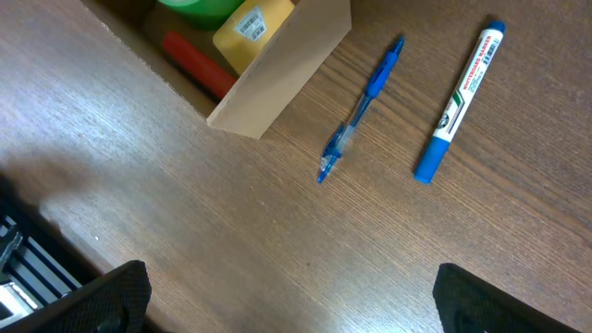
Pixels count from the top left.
tool tip to the blue-capped marker, in tool frame
[A] 13.3 centimeters to the left, 1.8 centimeters up and 16.9 centimeters forward [B] 13.3 centimeters to the right, 1.8 centimeters up and 16.9 centimeters forward

[B]

In this image, is the blue pen less than 10 centimeters from the tips of the fingers?
[A] No [B] Yes

[A]

